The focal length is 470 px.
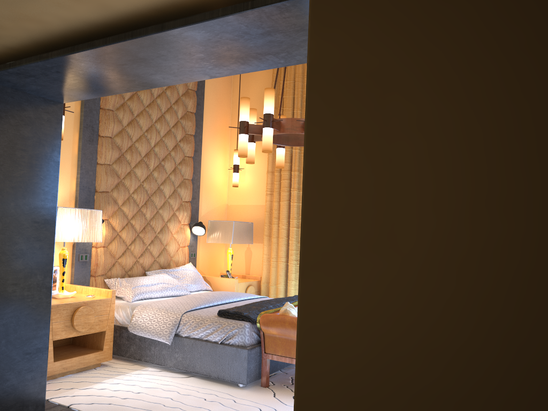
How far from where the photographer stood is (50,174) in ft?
10.5

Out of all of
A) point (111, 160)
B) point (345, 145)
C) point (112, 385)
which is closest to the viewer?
point (345, 145)

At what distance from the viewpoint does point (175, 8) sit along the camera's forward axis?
2.01 m

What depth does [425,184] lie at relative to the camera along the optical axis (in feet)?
2.93

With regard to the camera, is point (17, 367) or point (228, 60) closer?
point (228, 60)

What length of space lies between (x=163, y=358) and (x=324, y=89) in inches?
148

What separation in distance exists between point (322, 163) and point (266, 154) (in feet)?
19.0

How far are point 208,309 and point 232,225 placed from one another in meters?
1.86

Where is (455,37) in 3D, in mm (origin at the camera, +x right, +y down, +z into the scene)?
(338, -330, 881)

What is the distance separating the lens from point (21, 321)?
303 centimetres

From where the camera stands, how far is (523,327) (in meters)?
0.80

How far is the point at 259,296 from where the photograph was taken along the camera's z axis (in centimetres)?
545

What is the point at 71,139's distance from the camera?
475cm

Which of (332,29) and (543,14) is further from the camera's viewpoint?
(332,29)

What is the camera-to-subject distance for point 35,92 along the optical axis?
3021 millimetres

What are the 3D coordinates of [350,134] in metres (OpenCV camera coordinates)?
(0.16, -0.17, 0.98)

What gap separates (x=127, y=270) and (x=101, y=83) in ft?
9.66

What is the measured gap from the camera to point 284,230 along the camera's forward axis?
6276mm

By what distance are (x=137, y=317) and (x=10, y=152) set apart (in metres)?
1.98

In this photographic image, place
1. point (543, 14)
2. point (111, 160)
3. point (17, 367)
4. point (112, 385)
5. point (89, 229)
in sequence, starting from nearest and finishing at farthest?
1. point (543, 14)
2. point (17, 367)
3. point (112, 385)
4. point (89, 229)
5. point (111, 160)

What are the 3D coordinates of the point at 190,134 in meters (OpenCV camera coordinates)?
(-1.09, -1.06, 6.20)

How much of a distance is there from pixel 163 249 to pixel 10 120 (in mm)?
3041

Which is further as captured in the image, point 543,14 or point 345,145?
point 345,145
